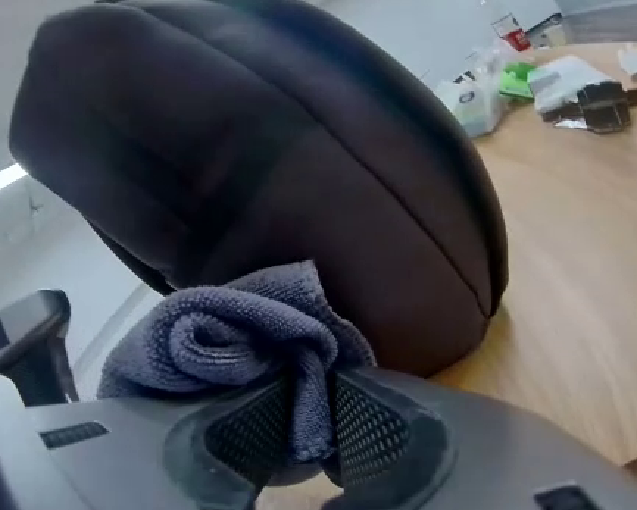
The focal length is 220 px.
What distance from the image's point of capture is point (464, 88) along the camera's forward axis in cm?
28.6

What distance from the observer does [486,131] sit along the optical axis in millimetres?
288

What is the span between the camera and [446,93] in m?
0.319

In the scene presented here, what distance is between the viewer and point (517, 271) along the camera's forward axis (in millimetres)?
150

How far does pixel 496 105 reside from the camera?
27.2 centimetres

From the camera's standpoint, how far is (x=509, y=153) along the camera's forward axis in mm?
229

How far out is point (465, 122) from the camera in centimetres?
30.2

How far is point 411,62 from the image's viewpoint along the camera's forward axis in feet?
9.672
